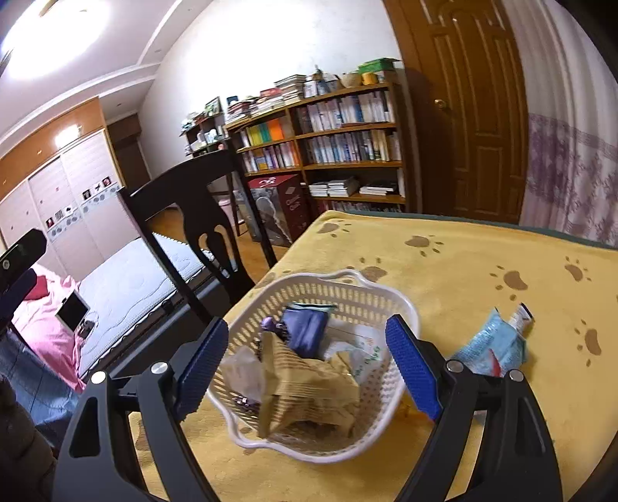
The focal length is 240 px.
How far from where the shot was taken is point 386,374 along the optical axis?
18.8 cm

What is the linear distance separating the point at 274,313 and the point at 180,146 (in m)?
3.977

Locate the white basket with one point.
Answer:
(359,305)

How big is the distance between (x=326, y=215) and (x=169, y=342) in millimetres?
1033

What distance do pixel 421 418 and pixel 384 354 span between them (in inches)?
2.90

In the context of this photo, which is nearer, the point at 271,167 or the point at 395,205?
the point at 395,205

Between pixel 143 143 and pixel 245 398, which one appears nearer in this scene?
pixel 245 398

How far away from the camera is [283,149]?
1858mm

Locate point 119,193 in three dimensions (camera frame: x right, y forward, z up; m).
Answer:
(-0.485, 0.458, 0.159)

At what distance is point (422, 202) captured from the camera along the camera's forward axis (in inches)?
63.03

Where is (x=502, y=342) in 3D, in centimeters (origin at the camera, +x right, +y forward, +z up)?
(17.8, 15.1, -8.0)

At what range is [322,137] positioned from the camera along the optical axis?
160.5 cm

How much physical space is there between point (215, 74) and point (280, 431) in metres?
2.981

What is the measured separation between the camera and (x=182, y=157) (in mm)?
3271

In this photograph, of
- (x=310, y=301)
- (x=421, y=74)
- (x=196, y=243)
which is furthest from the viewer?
(x=421, y=74)

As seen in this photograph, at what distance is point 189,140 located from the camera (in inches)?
103.64

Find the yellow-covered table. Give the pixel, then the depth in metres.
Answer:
[464, 263], 0.299 metres

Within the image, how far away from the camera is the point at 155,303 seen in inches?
40.36

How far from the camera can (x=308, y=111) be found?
1.524 m
